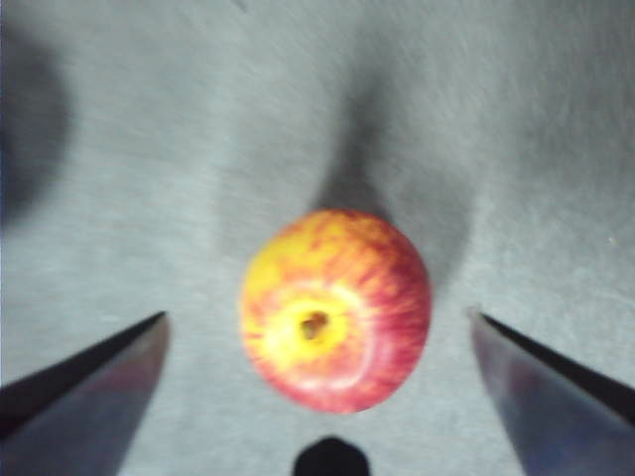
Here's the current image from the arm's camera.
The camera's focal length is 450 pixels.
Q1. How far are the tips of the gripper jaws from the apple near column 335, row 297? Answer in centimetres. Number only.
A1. 1.3

